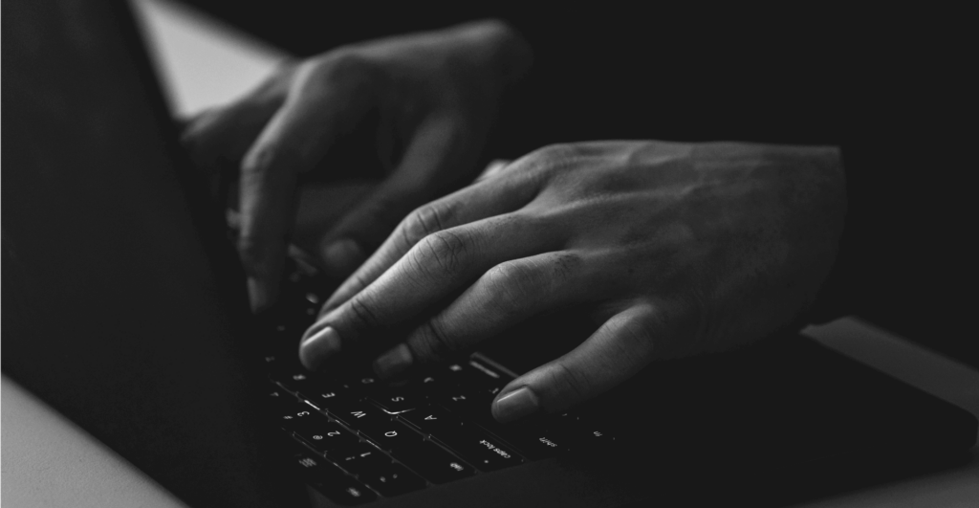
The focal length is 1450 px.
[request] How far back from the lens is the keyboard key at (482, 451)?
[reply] around 0.418 meters
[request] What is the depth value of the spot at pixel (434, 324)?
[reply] around 0.464 meters
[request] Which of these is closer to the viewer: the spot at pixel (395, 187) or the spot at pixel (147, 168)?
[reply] the spot at pixel (147, 168)
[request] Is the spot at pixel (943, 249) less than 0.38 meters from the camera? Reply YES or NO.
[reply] NO
